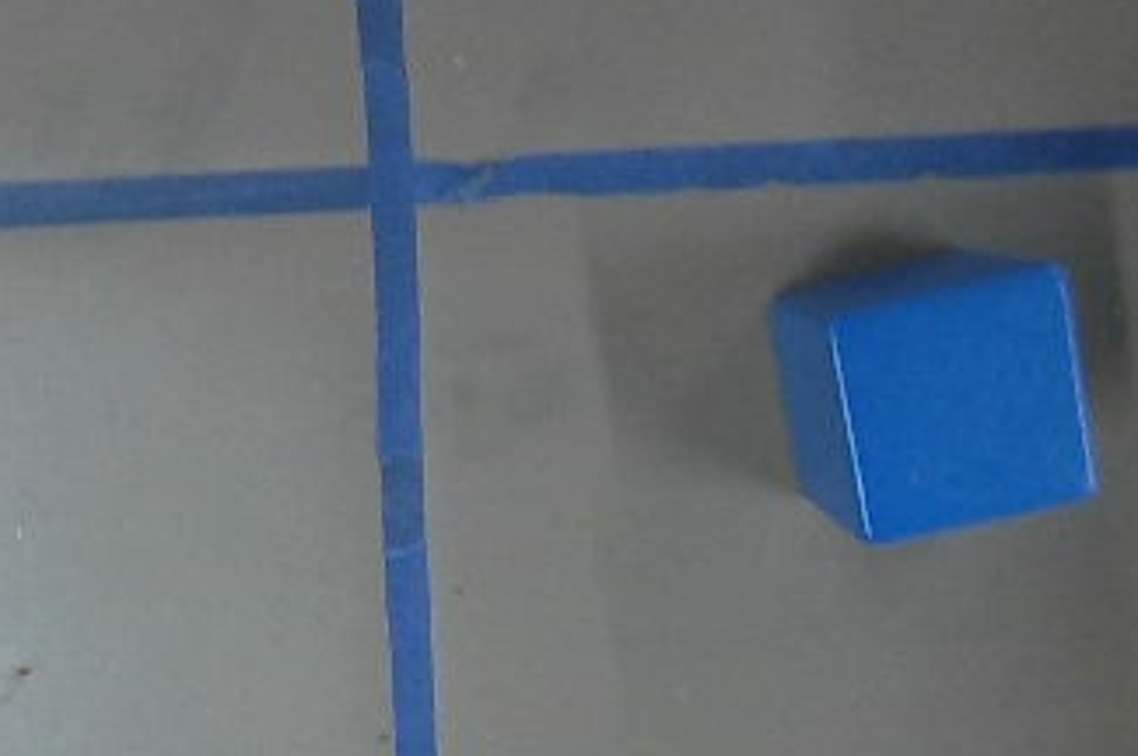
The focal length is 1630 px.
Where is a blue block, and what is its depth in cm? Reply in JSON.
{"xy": [929, 372], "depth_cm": 32.8}
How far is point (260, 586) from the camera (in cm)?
38.7
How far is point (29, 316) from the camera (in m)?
0.37
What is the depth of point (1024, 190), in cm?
37.0
